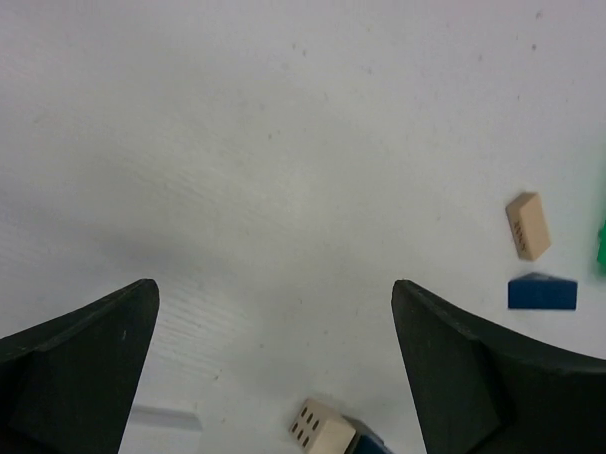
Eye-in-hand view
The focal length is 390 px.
1. Horizontal direction for moving the pale whitish block at x=160, y=442 to the tan cube at x=524, y=212? (left/right)
Right.
2. Picture-wise, does getting the tan cube at x=524, y=212 to the pale whitish block at x=160, y=442 require moving it down or up?
Down.
